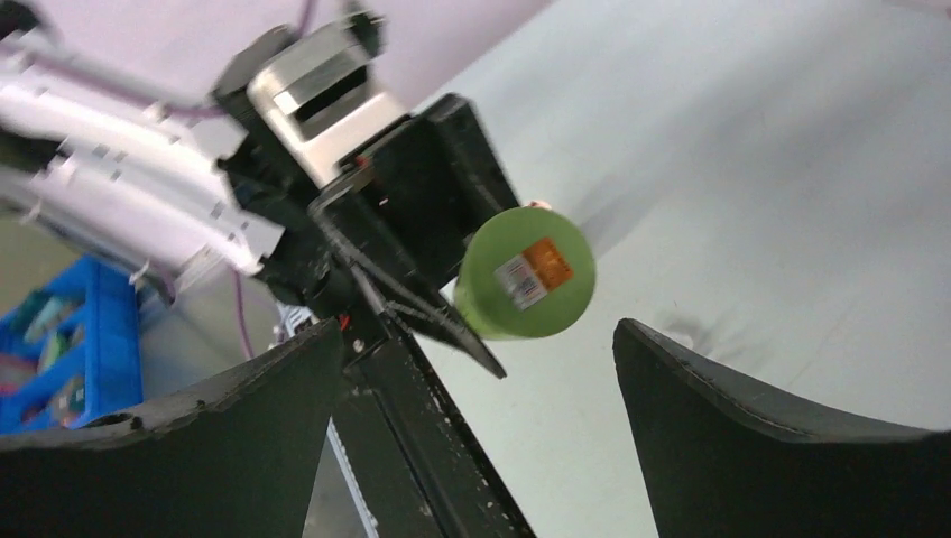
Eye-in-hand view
Along the approach vector, what's the offset from the TCP to the green bottle at (523, 291)?
(a) 12 mm
(b) 22 mm
(c) 4 mm
(d) 7 mm
(b)
What advance is still needed to bring the fingertips level with the orange label?
(a) 11 mm
(b) 18 mm
(c) 30 mm
(d) 6 mm
(c)
With respect to the gripper, is the green bottle at (523, 291) located on the left or on the right?
(a) left
(b) right
(b)
For the orange label, what's the left/right correction for the gripper?
(a) 27 mm to the left
(b) 27 mm to the right
(b)
